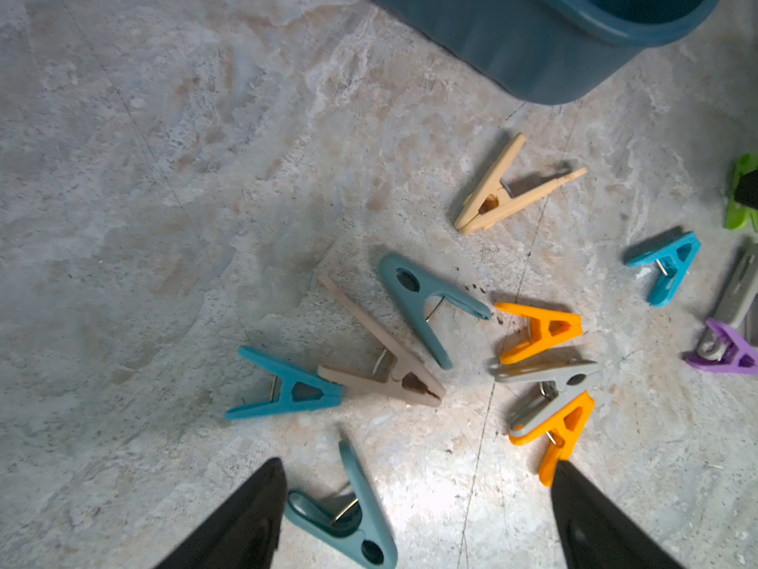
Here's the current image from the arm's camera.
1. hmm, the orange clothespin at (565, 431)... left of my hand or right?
right
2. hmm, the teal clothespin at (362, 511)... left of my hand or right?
left
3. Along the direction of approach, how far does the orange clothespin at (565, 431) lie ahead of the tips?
2.1 in
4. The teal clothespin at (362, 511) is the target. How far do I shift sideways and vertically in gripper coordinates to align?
left by 1.0 in / down by 2.3 in
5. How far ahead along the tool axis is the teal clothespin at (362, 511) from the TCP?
0.8 in
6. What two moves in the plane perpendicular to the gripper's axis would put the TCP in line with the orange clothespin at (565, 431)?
right by 2.9 in / down by 1.9 in
